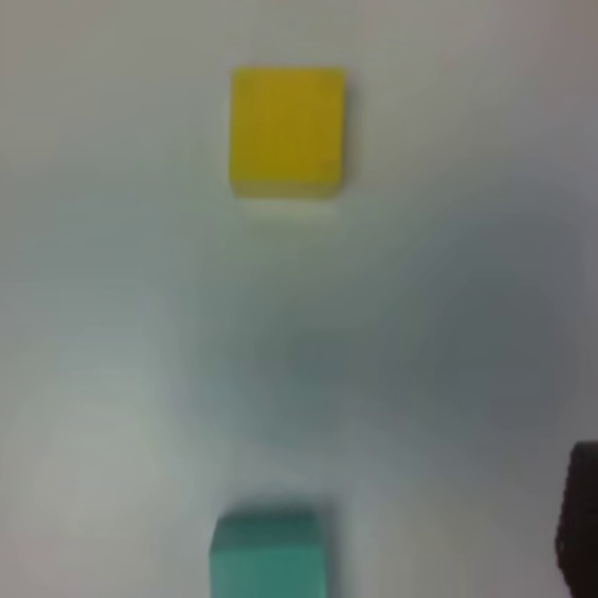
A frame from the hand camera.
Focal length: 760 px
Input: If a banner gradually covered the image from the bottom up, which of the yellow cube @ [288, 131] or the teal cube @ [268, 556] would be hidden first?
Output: the teal cube
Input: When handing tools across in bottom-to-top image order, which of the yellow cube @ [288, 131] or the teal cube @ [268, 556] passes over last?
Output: the yellow cube
